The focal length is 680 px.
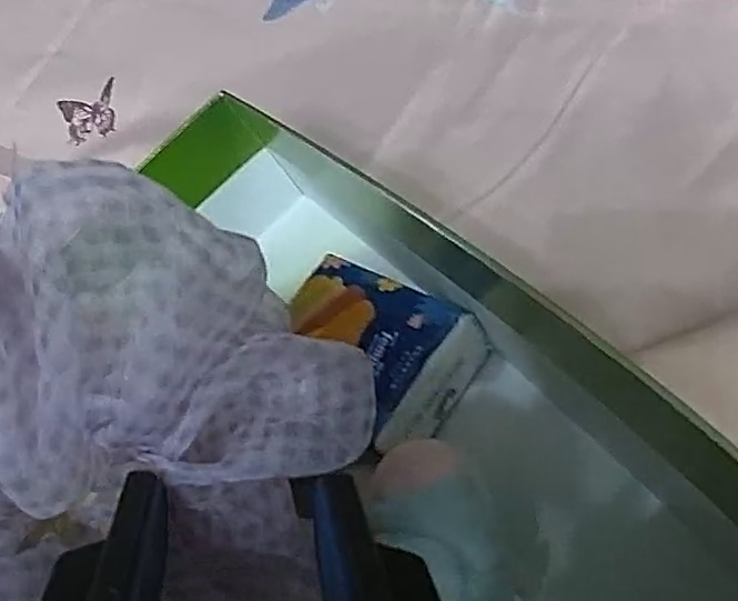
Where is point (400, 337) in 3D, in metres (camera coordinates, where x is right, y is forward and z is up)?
(0.010, 0.214, -0.011)

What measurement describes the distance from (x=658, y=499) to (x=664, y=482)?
19 millimetres

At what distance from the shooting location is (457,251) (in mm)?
174

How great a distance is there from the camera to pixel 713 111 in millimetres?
245

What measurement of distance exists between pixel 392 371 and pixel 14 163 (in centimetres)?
39.6

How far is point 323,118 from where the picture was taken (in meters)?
0.36

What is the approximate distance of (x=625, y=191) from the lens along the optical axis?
24.9 cm

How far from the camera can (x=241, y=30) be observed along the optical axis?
17.47 inches

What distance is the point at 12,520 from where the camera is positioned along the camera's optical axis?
0.340 ft

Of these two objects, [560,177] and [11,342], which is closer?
[11,342]

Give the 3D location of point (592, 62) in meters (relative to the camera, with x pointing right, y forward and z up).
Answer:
(0.107, 0.294, 0.109)

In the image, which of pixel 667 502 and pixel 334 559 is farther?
pixel 667 502

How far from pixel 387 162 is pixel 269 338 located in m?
0.21

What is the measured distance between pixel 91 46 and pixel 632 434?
490 millimetres

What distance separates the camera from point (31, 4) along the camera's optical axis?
1.642 feet

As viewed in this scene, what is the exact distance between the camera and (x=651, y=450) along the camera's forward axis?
0.492ft

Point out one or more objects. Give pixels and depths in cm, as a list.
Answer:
- blue tissue pack [394, 351]: 21.1 cm
- box [729, 487]: 11.9 cm

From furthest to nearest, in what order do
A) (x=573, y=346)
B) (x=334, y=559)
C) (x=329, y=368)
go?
(x=573, y=346), (x=329, y=368), (x=334, y=559)
